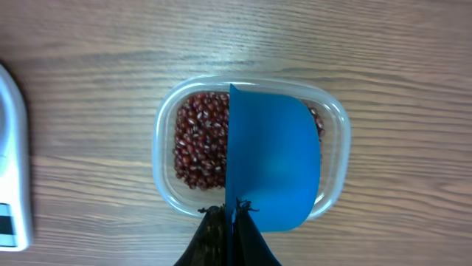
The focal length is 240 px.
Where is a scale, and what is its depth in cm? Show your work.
Pixel: (15, 210)
Edges: (16, 86), (16, 250)
Size in pixels = 250 - 86 = 164 px
Actual size ≈ 17.7 cm
Depth = focal length · actual size / size in pixels = 240 · 17.7 / 164 = 25.9 cm
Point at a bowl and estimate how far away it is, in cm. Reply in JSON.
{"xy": [187, 199], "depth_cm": 20.5}
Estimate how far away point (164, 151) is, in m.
0.19
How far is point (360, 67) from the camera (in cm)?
25.7
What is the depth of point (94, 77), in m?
0.24
